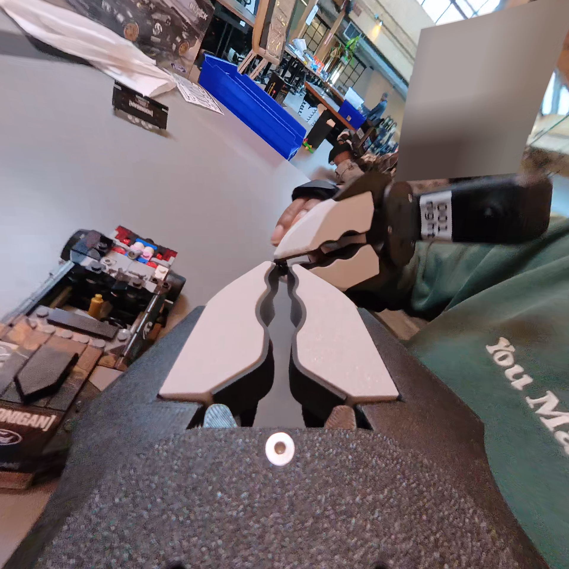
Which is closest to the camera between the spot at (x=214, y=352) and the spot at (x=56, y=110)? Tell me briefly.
The spot at (x=214, y=352) is closer to the camera.

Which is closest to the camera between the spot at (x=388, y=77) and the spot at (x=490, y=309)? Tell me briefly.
The spot at (x=490, y=309) is closer to the camera.

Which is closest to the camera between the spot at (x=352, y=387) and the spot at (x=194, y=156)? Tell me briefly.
The spot at (x=352, y=387) is closer to the camera.

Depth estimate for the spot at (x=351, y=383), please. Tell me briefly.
The depth is 7 centimeters.

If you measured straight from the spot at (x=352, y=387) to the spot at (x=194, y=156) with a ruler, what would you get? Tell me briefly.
Roughly 41 centimeters in a straight line.

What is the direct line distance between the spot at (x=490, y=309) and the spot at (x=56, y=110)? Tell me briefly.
It comes to 51 centimeters.

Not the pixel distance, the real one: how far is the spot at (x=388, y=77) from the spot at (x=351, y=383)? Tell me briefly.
Looks like 671 centimeters.

